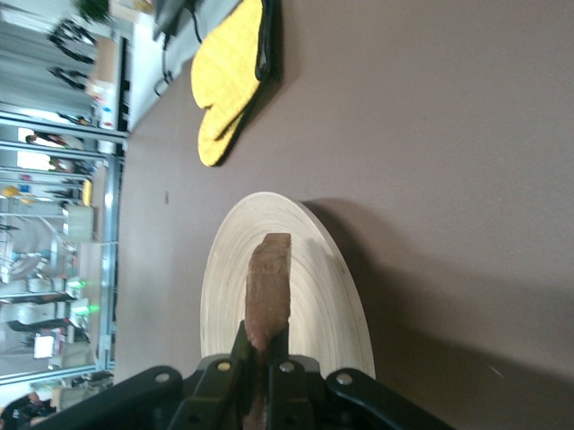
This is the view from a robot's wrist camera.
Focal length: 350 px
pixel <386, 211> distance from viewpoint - 0.263 m
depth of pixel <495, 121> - 0.200 m
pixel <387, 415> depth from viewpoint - 0.093 m
